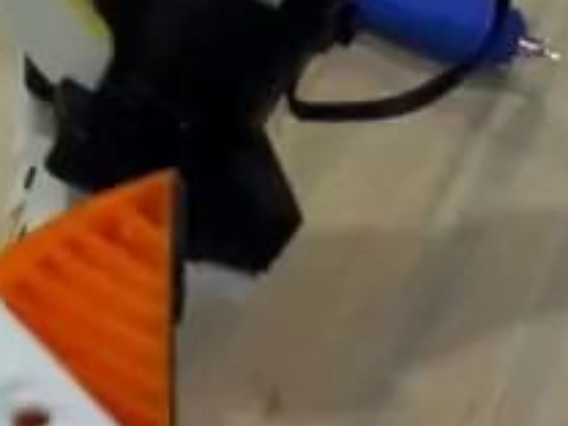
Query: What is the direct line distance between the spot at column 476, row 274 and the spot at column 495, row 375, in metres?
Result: About 0.055m
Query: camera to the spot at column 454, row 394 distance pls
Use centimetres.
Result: About 38.6cm
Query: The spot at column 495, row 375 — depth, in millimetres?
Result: About 397mm
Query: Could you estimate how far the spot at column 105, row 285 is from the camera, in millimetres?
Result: About 114mm
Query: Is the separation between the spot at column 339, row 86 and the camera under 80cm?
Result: Yes
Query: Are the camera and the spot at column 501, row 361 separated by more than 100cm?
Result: No
